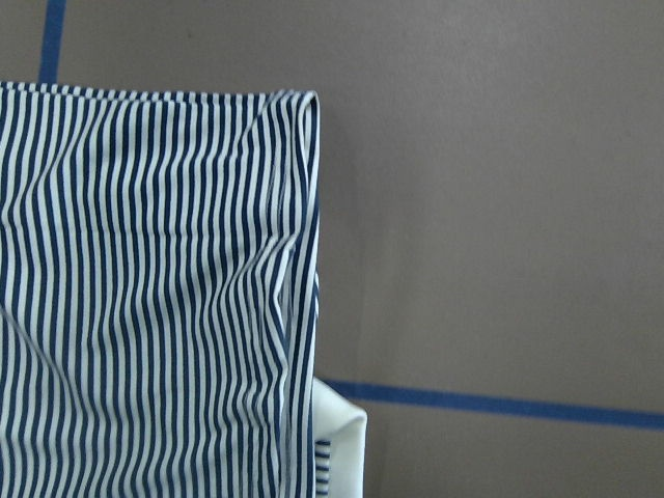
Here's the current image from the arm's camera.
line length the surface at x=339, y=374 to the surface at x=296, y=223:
8.6 cm
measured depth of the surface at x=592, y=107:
26.8 cm
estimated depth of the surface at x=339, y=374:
26.2 cm
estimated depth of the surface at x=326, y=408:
24.7 cm
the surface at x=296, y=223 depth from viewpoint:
24.2 cm
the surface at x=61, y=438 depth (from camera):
25.0 cm
